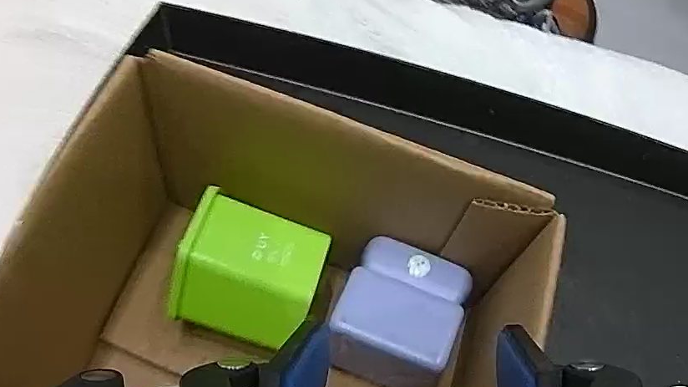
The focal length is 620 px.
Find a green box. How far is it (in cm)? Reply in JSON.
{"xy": [250, 267], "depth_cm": 21.7}
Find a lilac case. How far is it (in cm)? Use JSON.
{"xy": [393, 260], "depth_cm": 23.9}
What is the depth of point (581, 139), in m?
0.33
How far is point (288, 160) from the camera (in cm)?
22.4
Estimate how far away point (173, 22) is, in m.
0.32
